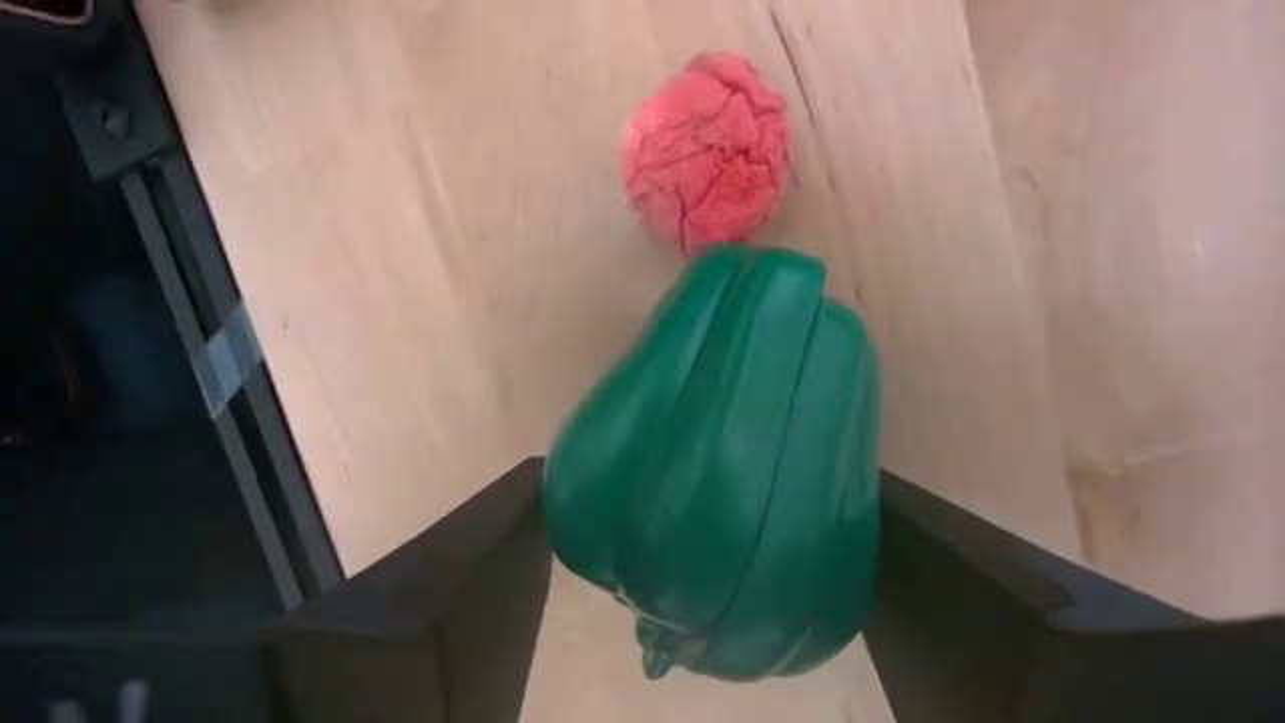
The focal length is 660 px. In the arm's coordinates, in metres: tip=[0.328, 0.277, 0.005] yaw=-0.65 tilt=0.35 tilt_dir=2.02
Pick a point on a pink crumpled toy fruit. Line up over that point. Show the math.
Pink crumpled toy fruit: at (707, 149)
Where the gripper would land: (700, 477)
Error right in the picture ≈ 0.001 m
Error up in the picture ≈ 0.052 m
Picture right, in the arm's axes = (cos(yaw), sin(yaw)) = (cos(-0.65), sin(-0.65)) = (0.796, -0.605)
Picture up, in the arm's axes = (-sin(yaw), cos(yaw)) = (0.605, 0.796)
Move = error right * picture right + error up * picture up = 0.001 * (0.796, -0.605) + 0.052 * (0.605, 0.796) = (0.032, 0.041) m
New position = tip + move = (0.328, 0.277) + (0.032, 0.041) = (0.360, 0.318) m
Length of the move = sqrt(0.032^2 + 0.041^2) = 0.052 m
Already lined up (within 0.02 m)? 0.052 >= 0.02, so no
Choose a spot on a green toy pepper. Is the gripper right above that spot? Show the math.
Green toy pepper: at (725, 462)
Where the gripper would land: (700, 477)
Error right in the picture ≈ 0.009 m
Error up in the picture ≈ 0.013 m
Picture right, in the arm's axes = (cos(yaw), sin(yaw)) = (cos(-0.65), sin(-0.65)) = (0.796, -0.605)
Picture up, in the arm's axes = (-sin(yaw), cos(yaw)) = (0.605, 0.796)
Move = error right * picture right + error up * picture up = 0.009 * (0.796, -0.605) + 0.013 * (0.605, 0.796) = (0.015, 0.005) m
New position = tip + move = (0.328, 0.277) + (0.015, 0.005) = (0.343, 0.282) m
Length of the move = sqrt(0.015^2 + 0.005^2) = 0.016 m
Lined up (within 0.02 m)? 0.016 < 0.02, so yes
